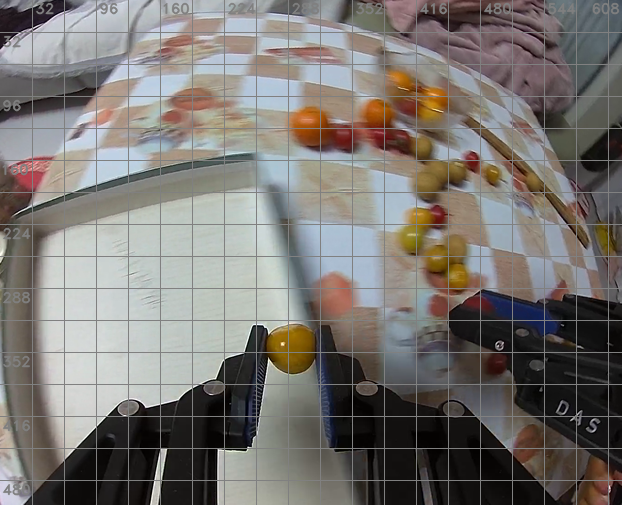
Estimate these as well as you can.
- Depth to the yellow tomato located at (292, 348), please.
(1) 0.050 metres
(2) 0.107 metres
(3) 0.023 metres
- 2
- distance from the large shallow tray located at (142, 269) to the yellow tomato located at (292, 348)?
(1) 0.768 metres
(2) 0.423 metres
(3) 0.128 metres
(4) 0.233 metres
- 3
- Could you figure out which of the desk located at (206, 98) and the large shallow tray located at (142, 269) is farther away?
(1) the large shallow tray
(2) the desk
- 2
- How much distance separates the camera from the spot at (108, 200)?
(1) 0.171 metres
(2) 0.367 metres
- 1
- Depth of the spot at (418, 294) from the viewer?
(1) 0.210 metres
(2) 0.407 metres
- 1
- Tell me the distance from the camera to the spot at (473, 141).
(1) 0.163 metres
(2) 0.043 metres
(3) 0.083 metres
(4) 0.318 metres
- 4
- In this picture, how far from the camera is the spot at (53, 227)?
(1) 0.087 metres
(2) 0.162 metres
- 2
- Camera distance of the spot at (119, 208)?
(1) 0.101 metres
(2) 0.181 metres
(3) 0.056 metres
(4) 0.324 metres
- 2
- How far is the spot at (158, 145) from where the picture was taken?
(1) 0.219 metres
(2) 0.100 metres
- 1
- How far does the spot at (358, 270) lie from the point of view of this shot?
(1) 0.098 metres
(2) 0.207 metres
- 2
